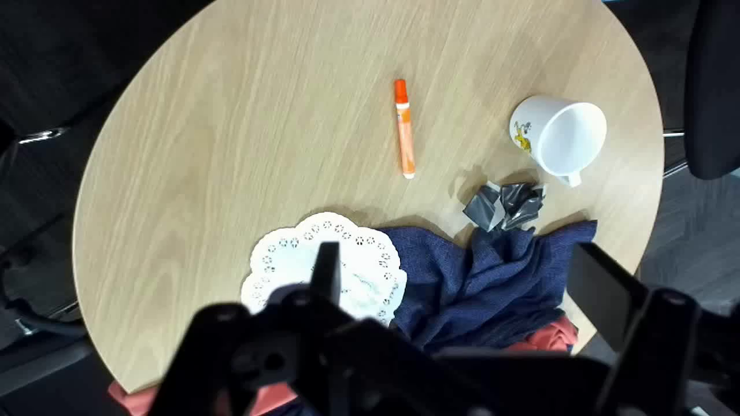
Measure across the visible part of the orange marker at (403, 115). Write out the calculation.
Real span ≈ 12.9 cm
Endpoints: (400, 79), (409, 178)
Span in pixels = √((409 − 400)² + (178 − 79)²) = 99 px
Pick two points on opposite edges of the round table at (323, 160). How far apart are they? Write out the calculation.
Real span ≈ 79.4 cm
Endpoints: (74, 220), (650, 82)
Span in pixels = √((650 − 74)² + (220 − 82)²) = 592 px
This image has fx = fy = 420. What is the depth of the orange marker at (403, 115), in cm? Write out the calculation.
Distance = focal length × real span ÷ span in pixels = 420 × 12.9 ÷ 99 = 54.7 cm
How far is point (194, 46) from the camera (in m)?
0.452
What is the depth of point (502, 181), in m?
0.633
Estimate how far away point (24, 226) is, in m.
1.232
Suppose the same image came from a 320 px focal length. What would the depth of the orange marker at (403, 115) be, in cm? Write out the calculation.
Distance = focal length × real span ÷ span in pixels = 320 × 12.9 ÷ 99 = 41.7 cm
